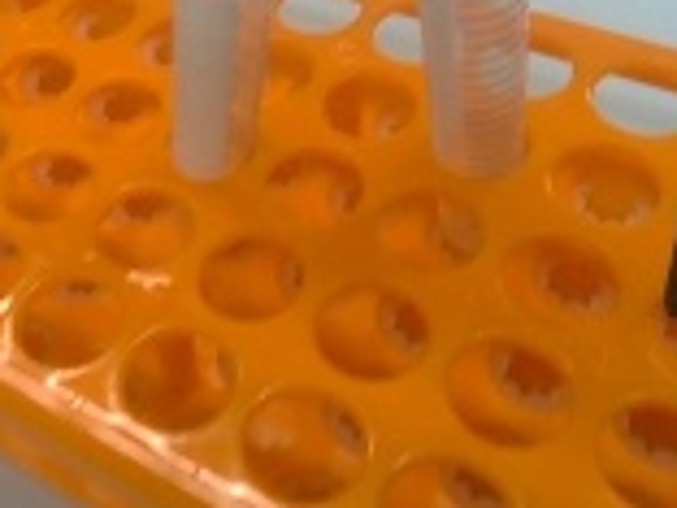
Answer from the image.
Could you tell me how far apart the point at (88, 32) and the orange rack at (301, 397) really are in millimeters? 107
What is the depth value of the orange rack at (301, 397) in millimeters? 150
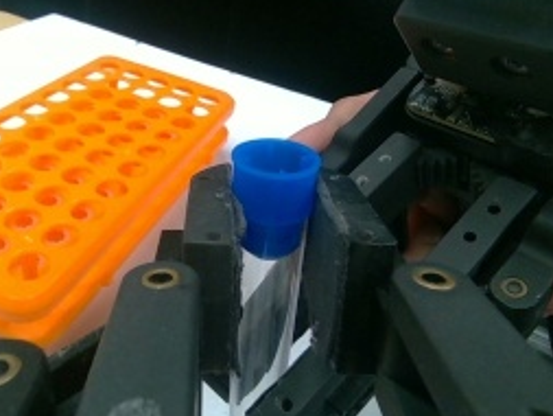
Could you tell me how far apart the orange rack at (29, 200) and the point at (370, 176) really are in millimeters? 176
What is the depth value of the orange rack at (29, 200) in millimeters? 231
